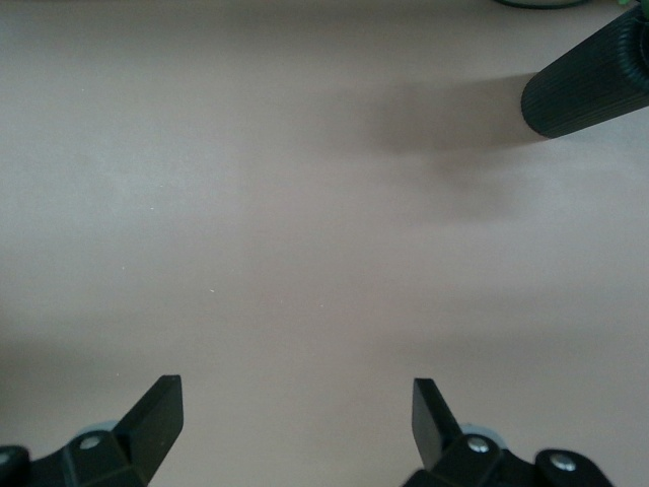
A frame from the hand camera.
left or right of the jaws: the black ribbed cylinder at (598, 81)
Right!
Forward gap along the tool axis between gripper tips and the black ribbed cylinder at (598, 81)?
That'd be 26.1 cm.
